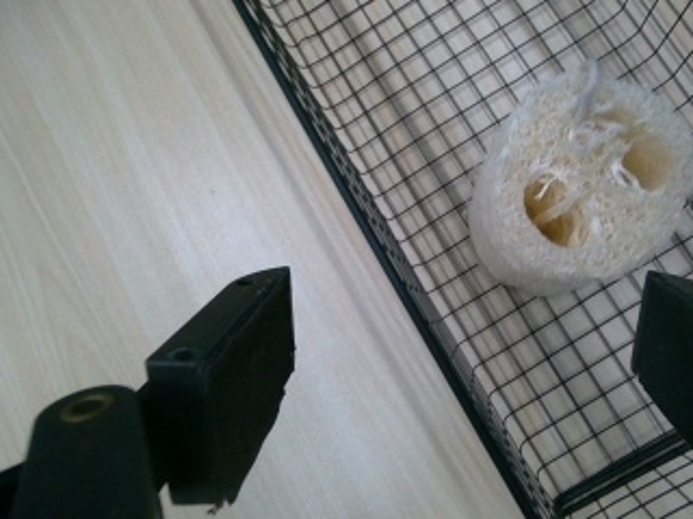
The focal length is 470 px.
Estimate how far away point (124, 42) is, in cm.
25.4
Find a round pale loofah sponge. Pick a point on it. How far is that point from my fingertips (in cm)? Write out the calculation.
Where the fingertips would meet: at (454, 295), depth ≈ 11.2 cm
Round pale loofah sponge: at (587, 167), depth ≈ 13.6 cm
Forward = object depth - fingertip depth = 13.6 - 11.2 = 2.4 cm
Right of the fingertips ≈ 4.1 cm
Down from the fingertips ≈ -3.5 cm
Distance = √(forward² + right² + down²) = √(2.4² + 4.1² + (-3.5)²) = 5.9 cm
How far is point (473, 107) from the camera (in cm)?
22.5
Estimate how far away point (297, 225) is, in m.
0.232
